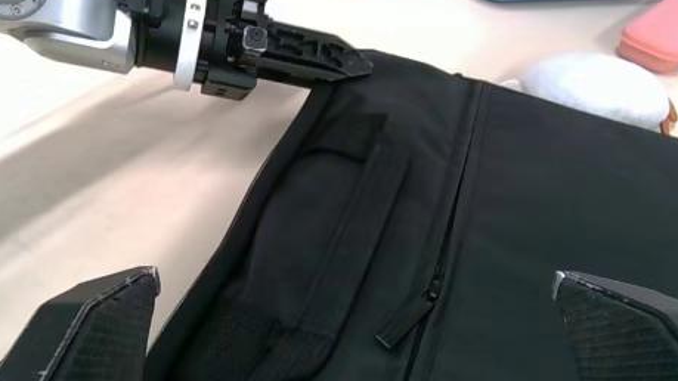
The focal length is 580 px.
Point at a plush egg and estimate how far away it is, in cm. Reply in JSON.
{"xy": [593, 83], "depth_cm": 43.9}
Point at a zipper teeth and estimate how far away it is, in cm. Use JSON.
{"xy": [477, 90], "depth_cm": 39.8}
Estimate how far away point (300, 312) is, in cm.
26.2
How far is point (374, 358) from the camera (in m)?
0.25
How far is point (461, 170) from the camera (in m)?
0.33
